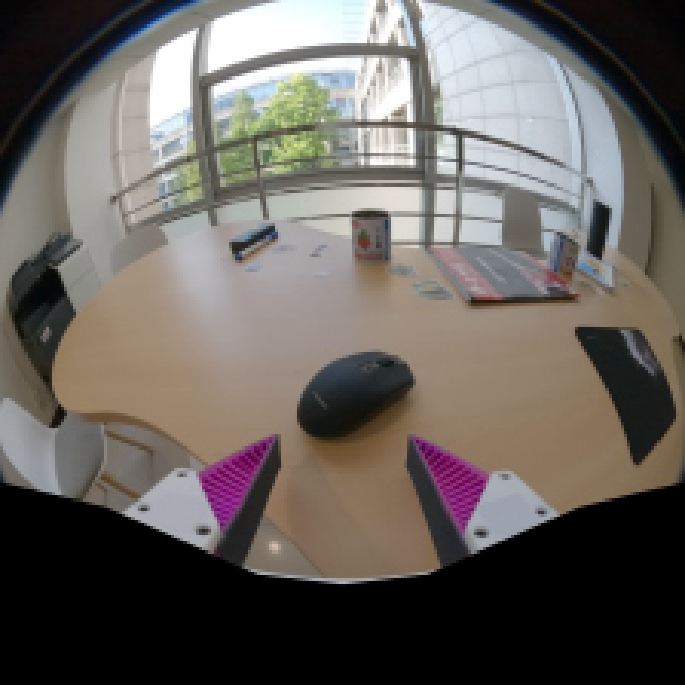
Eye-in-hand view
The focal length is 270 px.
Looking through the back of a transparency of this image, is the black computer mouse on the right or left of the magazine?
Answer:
Right
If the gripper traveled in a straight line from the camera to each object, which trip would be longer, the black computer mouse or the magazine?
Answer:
The magazine
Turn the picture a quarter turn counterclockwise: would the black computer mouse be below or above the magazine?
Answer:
Below
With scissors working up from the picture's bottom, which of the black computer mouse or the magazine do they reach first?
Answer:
The black computer mouse
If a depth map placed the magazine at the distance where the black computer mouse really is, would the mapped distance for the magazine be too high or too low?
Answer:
Too low
